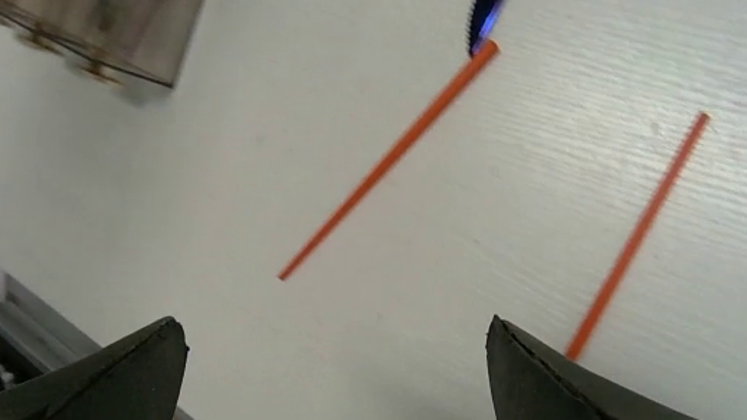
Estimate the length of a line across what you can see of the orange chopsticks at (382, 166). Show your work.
Actual size ≈ 18.7 cm
Opposite edges: (281, 278), (494, 43)
Size in the image = √((494 - 281)² + (278 - 43)²) = 317 px
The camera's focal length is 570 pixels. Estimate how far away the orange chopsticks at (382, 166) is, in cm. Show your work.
Distance = focal length × actual size / size in the image = 570 × 18.7 / 317 = 33.6 cm
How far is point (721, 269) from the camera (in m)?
0.248
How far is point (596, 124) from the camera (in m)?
0.274
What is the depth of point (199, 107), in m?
0.403
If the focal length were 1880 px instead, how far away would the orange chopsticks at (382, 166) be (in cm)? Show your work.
Distance = focal length × actual size / size in the image = 1880 × 18.7 / 317 = 110.9 cm
